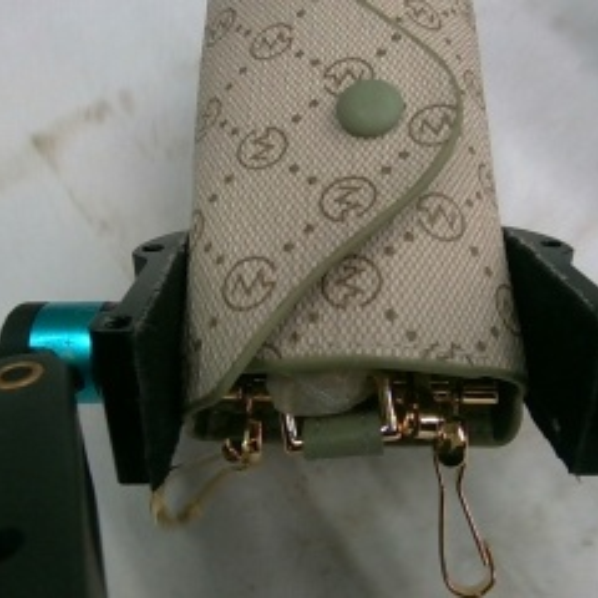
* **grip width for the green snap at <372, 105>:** 1.1 centimeters
